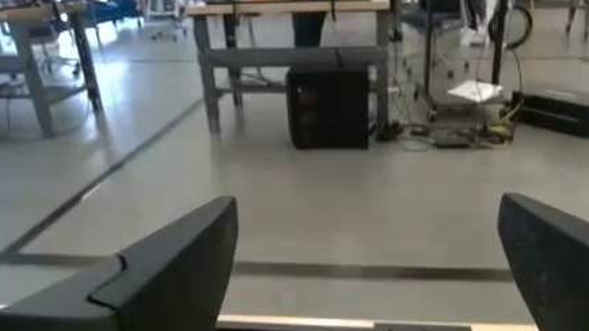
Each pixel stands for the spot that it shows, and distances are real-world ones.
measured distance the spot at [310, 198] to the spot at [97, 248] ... 72 centimeters
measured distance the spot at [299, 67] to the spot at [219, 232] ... 194 centimeters
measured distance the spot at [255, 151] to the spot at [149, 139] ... 60 centimeters
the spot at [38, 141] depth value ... 237 centimeters
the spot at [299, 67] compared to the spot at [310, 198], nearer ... The spot at [310, 198]
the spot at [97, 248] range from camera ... 148 centimeters
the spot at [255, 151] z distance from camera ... 207 centimeters
